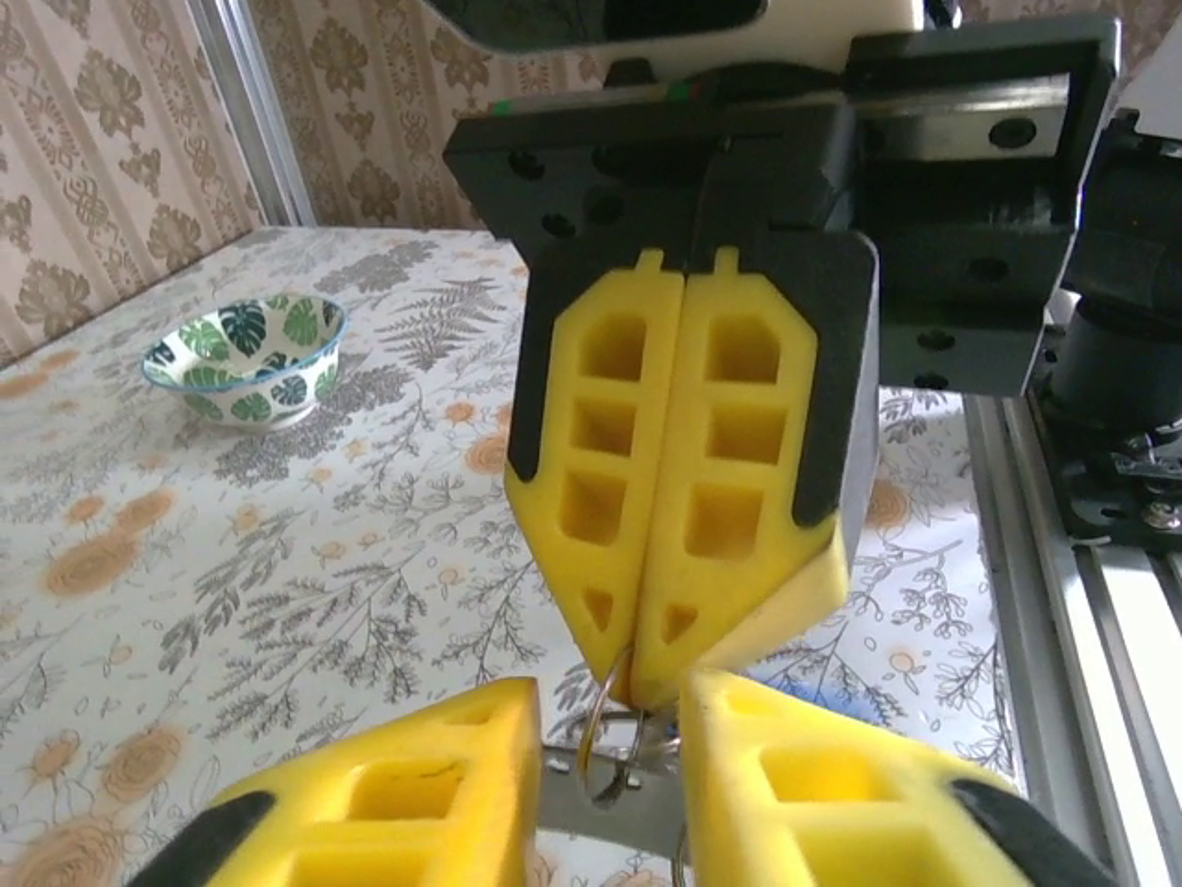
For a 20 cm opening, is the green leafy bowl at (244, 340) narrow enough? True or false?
true
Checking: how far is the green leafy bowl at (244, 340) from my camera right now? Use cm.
approximately 49.4 cm
